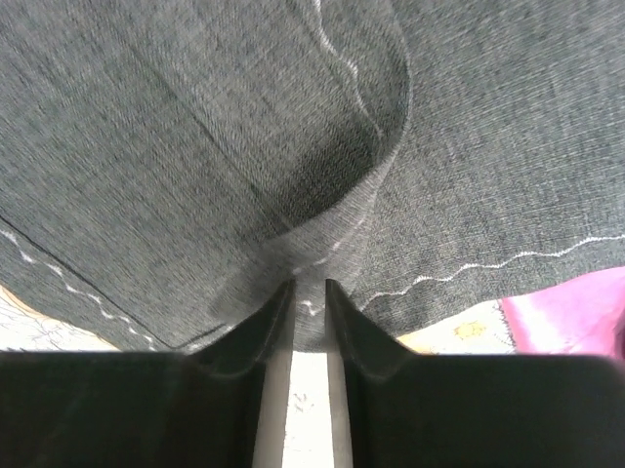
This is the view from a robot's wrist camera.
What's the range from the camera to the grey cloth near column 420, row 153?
Around 14.6cm.
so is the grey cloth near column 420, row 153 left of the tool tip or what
No.
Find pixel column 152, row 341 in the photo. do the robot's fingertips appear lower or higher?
Higher.
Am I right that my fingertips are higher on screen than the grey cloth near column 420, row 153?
No.
